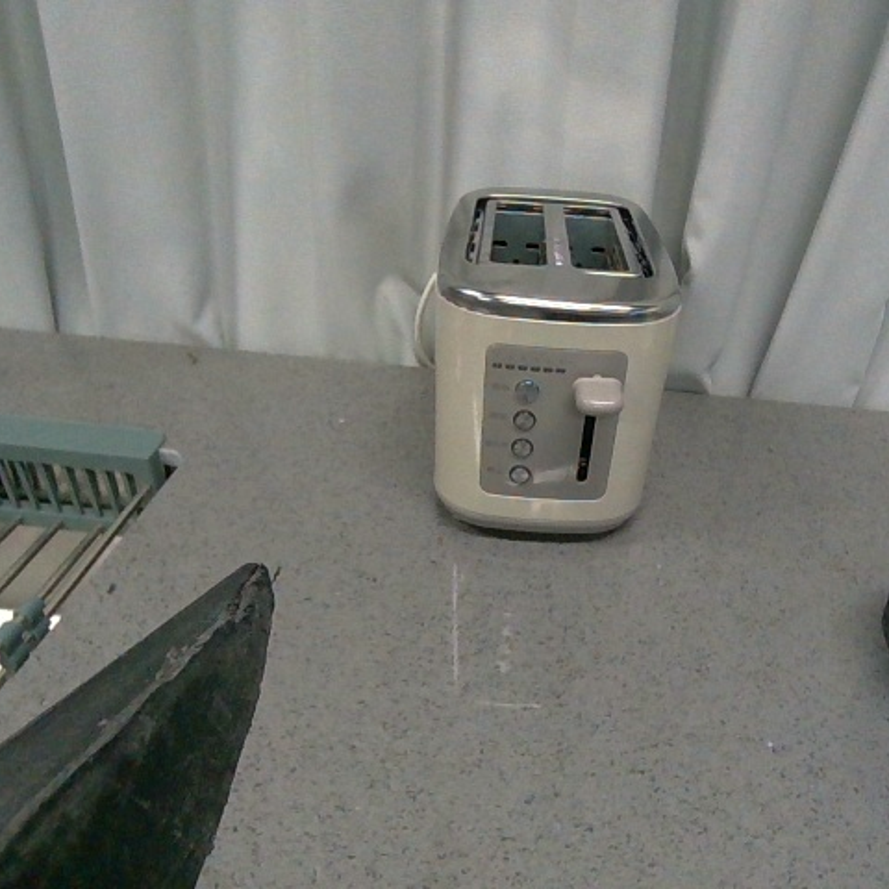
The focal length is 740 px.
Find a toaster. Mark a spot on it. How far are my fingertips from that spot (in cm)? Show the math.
Where the fingertips would meet: at (578, 589), depth: about 10.2 cm
Toaster: at (560, 291), depth: about 42.6 cm
Forward = object depth - fingertip depth = 42.6 - 10.2 = 32.4 cm
Right of the fingertips: about 2.3 cm
Down from the fingertips: about -11.3 cm
Straight-line distance = sqrt(forward^2 + right^2 + down^2) = sqrt(32.4^2 + 2.3^2 + (-11.3)^2) = 34.4 cm
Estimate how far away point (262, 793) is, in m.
0.356
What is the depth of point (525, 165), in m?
0.630
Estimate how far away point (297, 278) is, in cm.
71.5
